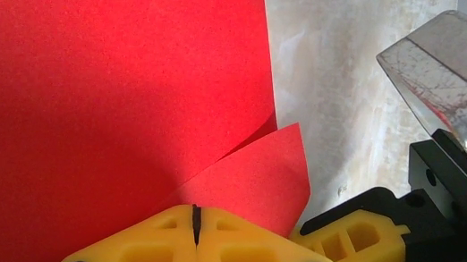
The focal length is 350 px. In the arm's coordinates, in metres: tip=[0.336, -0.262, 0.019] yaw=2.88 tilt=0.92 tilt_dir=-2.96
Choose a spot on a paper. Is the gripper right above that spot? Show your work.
Paper: pixel (84, 41)
Going straight down, the gripper lands at: (183, 220)
Offset right in the picture ≈ -0.030 m
Offset up in the picture ≈ 0.047 m
Picture right, in the arm's axes = (cos(yaw), sin(yaw)) = (cos(2.88), sin(2.88)) = (-0.966, 0.259)
Picture up, in the arm's axes = (-sin(yaw), cos(yaw)) = (-0.259, -0.966)
Move = offset right · picture right + offset up · picture up = -0.030 · (-0.966, 0.259) + 0.047 · (-0.259, -0.966) = (0.017, -0.053) m
Goal = tip + move = (0.336, -0.262) + (0.017, -0.053) = (0.353, -0.315) m
Distance to move = √(0.017² + (-0.053)²) = 0.056 m
Lined up (within 0.02 m)? 0.056 ≥ 0.02, so no
